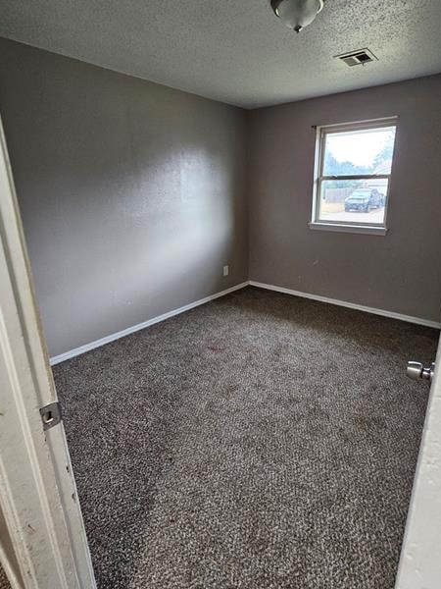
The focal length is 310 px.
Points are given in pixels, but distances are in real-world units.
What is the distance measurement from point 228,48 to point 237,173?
6.00 feet

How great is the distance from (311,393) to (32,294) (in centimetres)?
193

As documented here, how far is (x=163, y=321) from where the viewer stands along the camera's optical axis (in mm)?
3423

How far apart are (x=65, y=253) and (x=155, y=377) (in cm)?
124

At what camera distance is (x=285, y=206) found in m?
3.81

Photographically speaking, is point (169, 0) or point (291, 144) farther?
point (291, 144)

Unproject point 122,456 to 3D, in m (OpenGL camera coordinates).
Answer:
(-0.52, -0.86, -1.79)

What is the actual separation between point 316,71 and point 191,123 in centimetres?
134

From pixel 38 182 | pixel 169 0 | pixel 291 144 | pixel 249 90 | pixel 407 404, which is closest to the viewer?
pixel 169 0

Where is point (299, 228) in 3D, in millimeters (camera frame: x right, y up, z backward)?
(980, 825, -3760)

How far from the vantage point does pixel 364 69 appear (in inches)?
93.9

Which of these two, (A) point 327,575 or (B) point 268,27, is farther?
(B) point 268,27

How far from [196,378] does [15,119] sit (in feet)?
7.26

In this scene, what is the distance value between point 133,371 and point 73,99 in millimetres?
2148

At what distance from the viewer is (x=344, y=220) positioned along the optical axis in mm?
3455

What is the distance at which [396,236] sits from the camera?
10.0ft

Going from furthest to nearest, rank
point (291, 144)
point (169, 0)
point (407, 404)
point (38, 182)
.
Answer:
point (291, 144)
point (38, 182)
point (407, 404)
point (169, 0)

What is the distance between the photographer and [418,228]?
114 inches

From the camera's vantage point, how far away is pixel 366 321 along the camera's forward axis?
322 centimetres

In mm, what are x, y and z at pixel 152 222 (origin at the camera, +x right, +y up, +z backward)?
(-666, 731, -3154)

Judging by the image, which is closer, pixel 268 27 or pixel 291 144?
pixel 268 27

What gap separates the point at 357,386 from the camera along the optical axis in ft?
7.32

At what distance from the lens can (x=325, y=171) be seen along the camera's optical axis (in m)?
3.45
